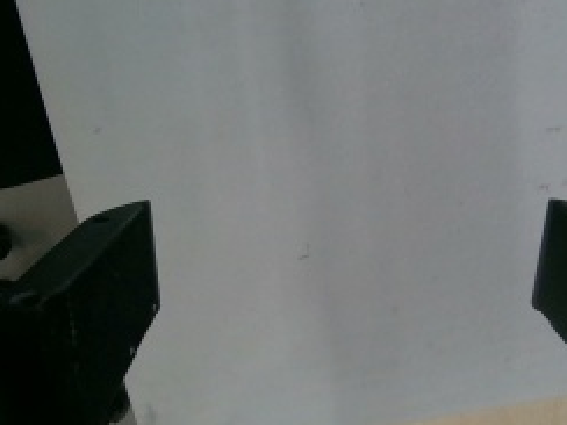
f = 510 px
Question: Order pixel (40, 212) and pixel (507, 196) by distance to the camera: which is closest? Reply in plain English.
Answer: Pixel (507, 196) is the nearer one.

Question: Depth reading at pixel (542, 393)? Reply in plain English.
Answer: Approximately 264 mm.

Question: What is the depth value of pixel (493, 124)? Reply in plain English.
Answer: It's roughly 226 mm from the lens.

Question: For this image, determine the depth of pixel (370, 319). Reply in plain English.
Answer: Depth: 250 mm.

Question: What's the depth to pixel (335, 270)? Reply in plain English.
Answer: It's about 243 mm away.

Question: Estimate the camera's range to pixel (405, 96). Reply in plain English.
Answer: That's 222 mm.

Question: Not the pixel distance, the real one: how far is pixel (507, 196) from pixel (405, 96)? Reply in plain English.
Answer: 69 mm or so.

